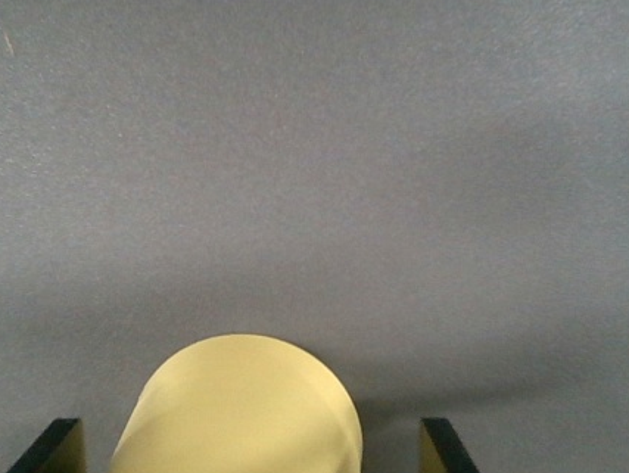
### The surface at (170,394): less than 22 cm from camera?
Yep.

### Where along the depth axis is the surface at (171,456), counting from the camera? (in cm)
12.5

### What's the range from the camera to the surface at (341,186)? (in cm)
17.3

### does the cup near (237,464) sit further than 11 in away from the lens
Nope.

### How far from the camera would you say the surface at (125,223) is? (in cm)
17.3

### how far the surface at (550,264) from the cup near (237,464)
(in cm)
11.2

